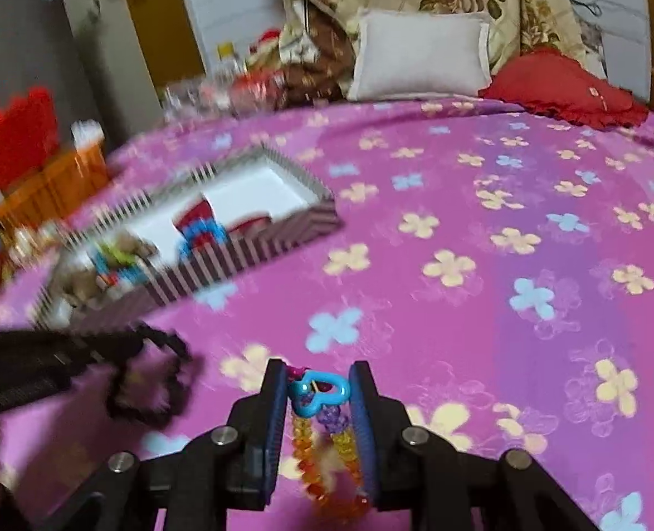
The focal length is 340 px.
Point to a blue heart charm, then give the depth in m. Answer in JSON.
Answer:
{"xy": [321, 392], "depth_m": 0.125}

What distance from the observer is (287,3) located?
0.909 meters

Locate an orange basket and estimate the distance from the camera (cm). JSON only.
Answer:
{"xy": [50, 181], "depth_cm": 52.3}

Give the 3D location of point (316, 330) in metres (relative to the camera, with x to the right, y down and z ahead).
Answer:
(-0.007, 0.045, 0.232)

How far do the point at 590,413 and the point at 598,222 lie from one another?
21.9 centimetres

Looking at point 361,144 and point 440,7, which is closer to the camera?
point 361,144

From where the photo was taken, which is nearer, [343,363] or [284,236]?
[343,363]

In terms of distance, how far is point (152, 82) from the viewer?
1.348m

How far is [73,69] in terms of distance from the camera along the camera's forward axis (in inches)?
41.41

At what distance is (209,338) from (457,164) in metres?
0.352

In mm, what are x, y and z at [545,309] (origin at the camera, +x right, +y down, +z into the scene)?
(154, 29, 203)

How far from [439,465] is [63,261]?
19.32 inches

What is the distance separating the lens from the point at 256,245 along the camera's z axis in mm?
288

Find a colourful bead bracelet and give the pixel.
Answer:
(329, 453)

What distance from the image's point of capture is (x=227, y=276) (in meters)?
0.293

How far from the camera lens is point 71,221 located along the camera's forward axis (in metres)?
0.569

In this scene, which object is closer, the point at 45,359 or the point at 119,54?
the point at 45,359

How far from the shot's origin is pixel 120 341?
0.182 metres

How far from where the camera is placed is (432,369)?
0.190 meters

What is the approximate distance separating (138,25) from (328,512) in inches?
72.38
